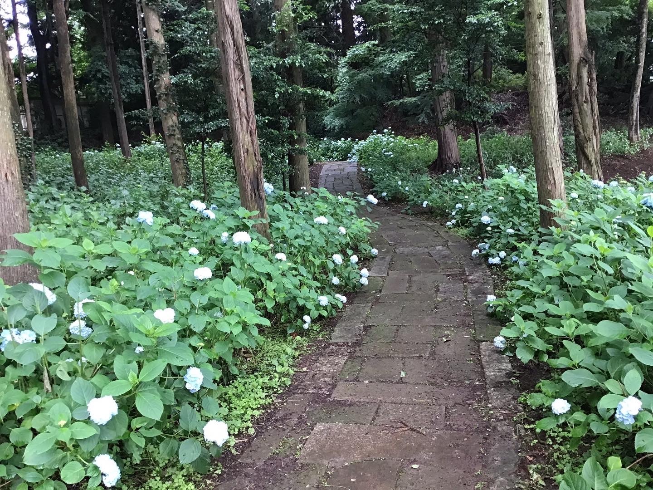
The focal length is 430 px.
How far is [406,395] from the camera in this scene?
2178 mm

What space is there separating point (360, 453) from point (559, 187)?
2.98 metres

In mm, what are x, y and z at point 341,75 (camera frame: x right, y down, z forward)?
(478, -5327, 13453)

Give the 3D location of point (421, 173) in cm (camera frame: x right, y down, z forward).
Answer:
(195, -147, 882)

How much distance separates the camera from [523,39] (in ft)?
38.1

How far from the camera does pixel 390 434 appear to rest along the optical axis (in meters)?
1.88

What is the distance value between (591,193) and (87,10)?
819 inches

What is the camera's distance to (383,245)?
204 inches

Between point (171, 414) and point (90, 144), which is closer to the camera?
point (171, 414)

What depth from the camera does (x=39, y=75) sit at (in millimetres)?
19953

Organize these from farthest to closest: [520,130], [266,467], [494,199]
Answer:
[520,130], [494,199], [266,467]

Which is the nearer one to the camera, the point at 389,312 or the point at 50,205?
the point at 389,312

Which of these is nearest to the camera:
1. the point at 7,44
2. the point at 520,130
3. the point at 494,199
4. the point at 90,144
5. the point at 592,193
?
the point at 592,193

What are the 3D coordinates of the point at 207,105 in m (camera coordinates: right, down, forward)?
(-1.53, -1.80, 5.50)

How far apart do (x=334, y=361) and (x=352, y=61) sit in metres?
11.4

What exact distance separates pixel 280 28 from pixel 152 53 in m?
1.78

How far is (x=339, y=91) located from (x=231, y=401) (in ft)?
46.8

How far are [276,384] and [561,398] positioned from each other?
1.39 meters

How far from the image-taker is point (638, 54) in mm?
10508

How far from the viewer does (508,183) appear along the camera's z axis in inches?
186

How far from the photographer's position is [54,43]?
19203 mm

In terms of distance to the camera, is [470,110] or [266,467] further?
[470,110]

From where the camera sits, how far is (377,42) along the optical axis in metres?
10.9
